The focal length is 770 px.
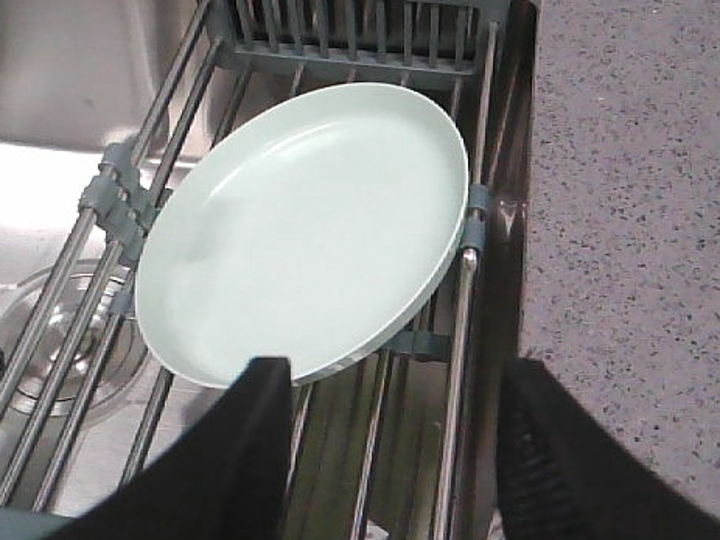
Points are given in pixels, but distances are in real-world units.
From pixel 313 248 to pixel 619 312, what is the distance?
15.2cm

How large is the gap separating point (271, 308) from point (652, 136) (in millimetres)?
202

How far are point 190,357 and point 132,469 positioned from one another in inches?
2.13

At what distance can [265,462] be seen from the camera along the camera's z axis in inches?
3.84

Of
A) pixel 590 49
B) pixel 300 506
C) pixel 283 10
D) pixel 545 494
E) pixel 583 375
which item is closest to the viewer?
pixel 545 494

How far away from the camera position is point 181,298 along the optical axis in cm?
39.3

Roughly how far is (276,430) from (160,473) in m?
0.021

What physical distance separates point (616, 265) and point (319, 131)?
0.177 metres

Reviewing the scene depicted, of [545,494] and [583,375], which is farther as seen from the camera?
[583,375]

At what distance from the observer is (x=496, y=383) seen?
0.305 m

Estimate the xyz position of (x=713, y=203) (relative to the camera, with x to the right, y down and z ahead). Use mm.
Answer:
(160, -30, 338)

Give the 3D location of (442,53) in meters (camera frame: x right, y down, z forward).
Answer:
(0.049, -0.129, 0.447)

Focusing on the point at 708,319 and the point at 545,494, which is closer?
the point at 545,494

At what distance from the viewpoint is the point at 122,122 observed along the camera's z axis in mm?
590

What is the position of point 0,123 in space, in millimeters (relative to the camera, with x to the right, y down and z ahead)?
(-282, -116, 617)

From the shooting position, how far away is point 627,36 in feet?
1.319

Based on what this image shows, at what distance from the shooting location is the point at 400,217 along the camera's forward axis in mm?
374

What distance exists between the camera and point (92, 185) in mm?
374

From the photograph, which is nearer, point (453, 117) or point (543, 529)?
point (543, 529)

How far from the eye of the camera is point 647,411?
0.288 meters

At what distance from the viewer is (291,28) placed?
1.491 feet

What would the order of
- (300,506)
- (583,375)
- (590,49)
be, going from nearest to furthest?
(583,375)
(300,506)
(590,49)

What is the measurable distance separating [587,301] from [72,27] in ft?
1.283
